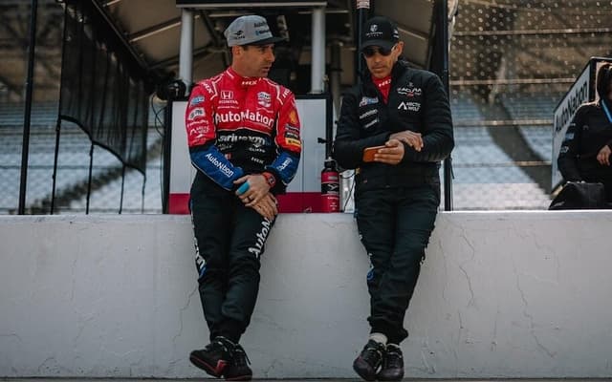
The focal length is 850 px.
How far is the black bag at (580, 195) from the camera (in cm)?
450.0
